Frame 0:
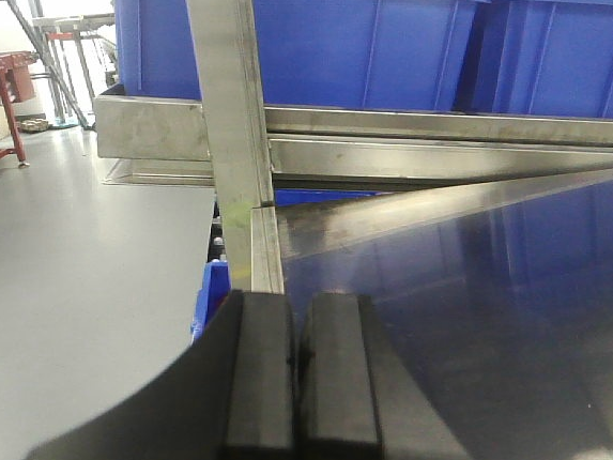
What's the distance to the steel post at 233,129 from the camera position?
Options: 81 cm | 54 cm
54 cm
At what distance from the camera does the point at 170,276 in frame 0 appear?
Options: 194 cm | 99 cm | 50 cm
194 cm
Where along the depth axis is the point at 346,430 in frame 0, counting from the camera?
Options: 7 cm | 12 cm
7 cm
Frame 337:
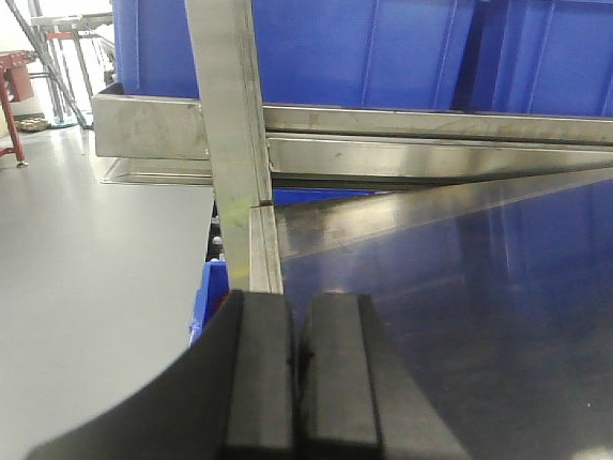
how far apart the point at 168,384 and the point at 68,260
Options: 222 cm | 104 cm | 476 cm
222 cm
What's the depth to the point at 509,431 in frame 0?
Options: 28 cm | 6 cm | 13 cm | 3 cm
28 cm
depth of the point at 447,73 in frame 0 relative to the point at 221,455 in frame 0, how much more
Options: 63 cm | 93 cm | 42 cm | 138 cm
63 cm
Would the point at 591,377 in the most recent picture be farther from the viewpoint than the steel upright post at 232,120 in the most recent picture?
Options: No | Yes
No
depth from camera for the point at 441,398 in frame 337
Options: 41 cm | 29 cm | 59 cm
29 cm
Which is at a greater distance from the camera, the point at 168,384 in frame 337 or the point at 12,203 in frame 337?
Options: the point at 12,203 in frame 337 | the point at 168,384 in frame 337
the point at 12,203 in frame 337
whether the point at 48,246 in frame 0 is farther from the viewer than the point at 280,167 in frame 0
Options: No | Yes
Yes
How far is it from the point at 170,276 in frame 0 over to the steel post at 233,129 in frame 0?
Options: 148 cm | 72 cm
148 cm
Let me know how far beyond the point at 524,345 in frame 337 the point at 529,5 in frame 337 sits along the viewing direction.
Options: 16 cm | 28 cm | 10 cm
28 cm
